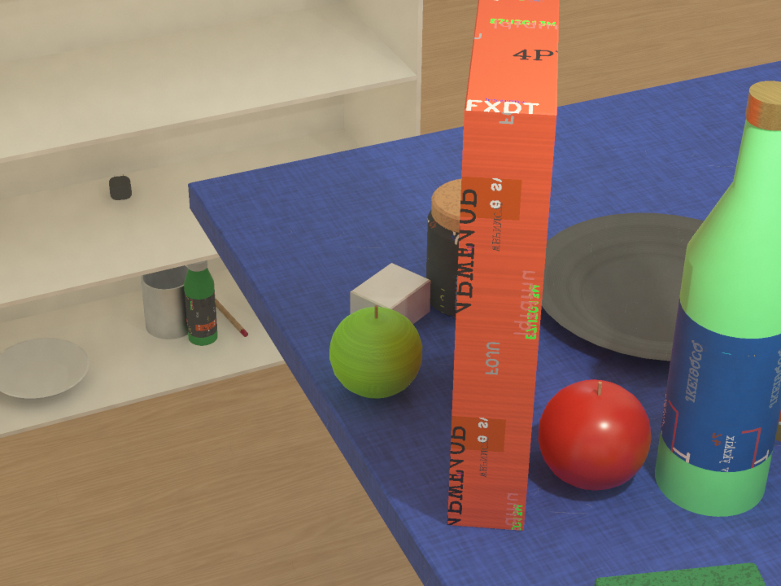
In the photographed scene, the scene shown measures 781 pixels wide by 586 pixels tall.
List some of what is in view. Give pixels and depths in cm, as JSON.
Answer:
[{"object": "bottle", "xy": [729, 335], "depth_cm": 95.8}, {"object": "box", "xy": [502, 257], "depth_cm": 90.6}]

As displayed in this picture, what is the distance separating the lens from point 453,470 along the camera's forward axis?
100.4 centimetres

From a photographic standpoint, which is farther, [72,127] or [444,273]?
[72,127]

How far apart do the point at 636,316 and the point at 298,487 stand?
925mm

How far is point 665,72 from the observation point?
3.075 meters

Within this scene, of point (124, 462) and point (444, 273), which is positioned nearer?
point (444, 273)

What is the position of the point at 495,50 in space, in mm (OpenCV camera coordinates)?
(62, -144, 914)

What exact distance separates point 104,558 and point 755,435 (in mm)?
1143

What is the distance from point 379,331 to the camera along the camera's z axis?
1.109 m

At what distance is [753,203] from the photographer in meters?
0.926

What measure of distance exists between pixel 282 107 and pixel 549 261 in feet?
3.792

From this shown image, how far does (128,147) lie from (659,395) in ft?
4.284

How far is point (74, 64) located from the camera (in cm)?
212.3

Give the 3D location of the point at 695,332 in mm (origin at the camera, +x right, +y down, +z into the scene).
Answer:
(193, 25, 974)

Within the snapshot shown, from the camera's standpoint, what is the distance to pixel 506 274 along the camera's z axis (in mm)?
913

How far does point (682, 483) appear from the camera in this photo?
3.407 ft

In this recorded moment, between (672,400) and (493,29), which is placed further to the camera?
(672,400)

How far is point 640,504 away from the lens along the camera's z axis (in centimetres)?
105.2
